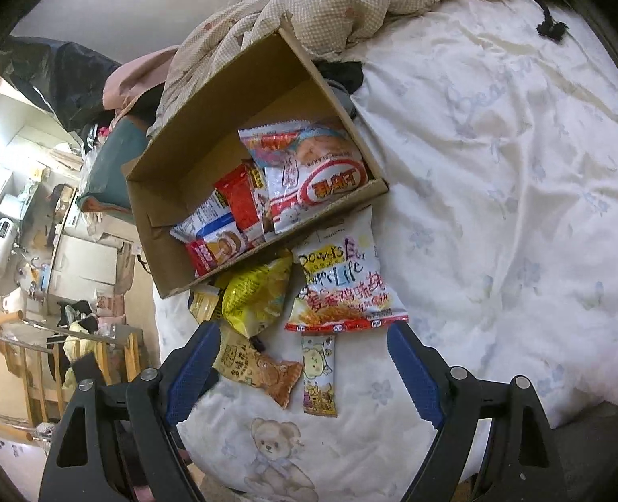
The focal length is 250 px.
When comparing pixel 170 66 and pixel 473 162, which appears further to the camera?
pixel 170 66

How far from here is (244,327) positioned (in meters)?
0.207

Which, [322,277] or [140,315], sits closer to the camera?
[322,277]

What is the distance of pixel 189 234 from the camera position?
291 mm

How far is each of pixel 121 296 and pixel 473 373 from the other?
8.702 feet

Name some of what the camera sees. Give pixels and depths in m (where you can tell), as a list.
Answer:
- white-and-red bag (310,171): 0.213 m
- blue-and-white packet (209,227): 0.284 m
- slim bar (319,376): 0.214 m
- orange-tan packet (257,364): 0.246 m
- yellow bag (257,295): 0.228 m
- rumpled checked quilt (313,22)

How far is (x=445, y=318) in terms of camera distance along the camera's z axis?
176mm

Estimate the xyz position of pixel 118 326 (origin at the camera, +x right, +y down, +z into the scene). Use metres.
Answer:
(-1.361, 0.534, 1.327)

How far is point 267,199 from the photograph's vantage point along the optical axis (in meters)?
0.237

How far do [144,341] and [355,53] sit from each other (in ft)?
6.524

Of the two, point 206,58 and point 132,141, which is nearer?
point 206,58

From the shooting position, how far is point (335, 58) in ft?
1.067

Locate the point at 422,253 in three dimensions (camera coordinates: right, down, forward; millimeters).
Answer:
(100, 2, 203)

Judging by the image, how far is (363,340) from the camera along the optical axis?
211 mm

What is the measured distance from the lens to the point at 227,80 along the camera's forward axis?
8.22 inches

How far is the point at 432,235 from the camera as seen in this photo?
0.660 feet

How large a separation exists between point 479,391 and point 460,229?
16.2 cm

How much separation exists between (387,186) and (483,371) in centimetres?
19.2
